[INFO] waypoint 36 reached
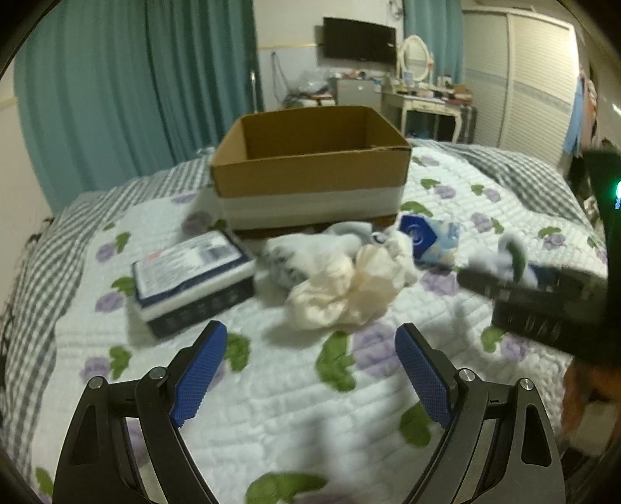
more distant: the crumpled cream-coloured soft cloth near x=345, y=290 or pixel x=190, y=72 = Pixel x=190, y=72
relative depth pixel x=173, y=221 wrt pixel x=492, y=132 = -137.7 cm
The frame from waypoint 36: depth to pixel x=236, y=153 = 30.7 cm
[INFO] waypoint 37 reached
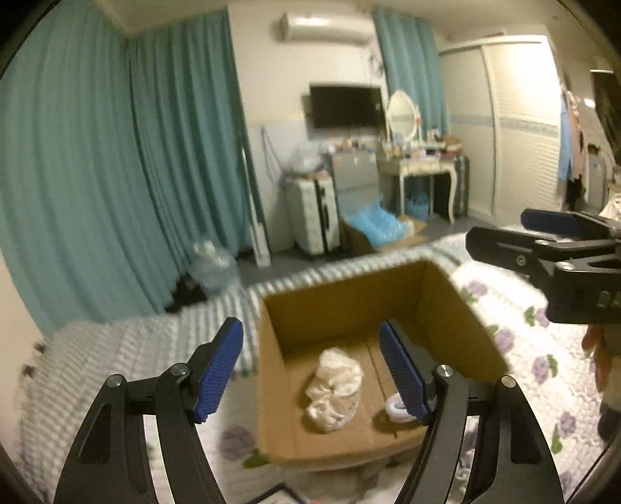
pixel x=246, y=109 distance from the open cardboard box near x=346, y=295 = 191.5 cm
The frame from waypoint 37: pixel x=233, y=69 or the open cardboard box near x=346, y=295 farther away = Pixel x=233, y=69
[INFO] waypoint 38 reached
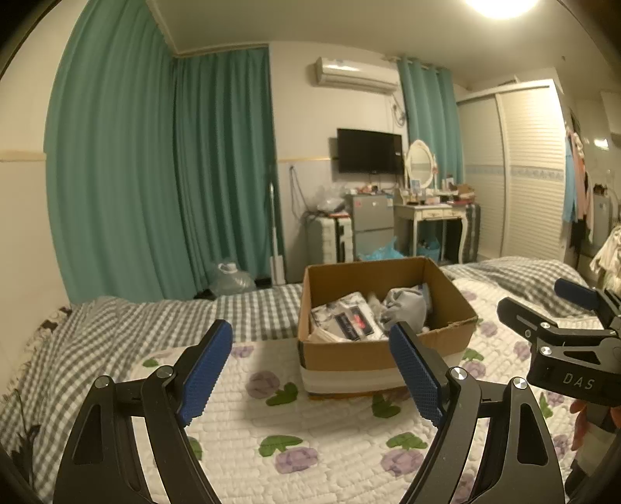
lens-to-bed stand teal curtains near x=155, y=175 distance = 132.6 cm
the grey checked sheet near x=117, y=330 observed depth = 36.8 cm
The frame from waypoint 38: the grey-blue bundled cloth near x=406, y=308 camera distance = 29.3 cm
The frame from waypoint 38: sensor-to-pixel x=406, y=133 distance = 215.3 cm
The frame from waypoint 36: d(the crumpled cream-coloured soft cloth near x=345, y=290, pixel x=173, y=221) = 28.3 cm
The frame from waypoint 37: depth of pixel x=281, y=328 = 29.9 cm
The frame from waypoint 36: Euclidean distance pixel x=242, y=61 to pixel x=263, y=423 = 227.7 cm
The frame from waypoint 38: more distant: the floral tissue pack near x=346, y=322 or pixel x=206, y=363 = The floral tissue pack near x=346, y=322
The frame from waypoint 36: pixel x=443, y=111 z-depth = 164.4 cm
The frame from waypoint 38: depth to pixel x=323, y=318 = 32.6 cm
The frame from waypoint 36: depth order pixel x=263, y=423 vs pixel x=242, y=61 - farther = Pixel x=242, y=61
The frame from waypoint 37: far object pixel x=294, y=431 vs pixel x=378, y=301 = Pixel x=378, y=301
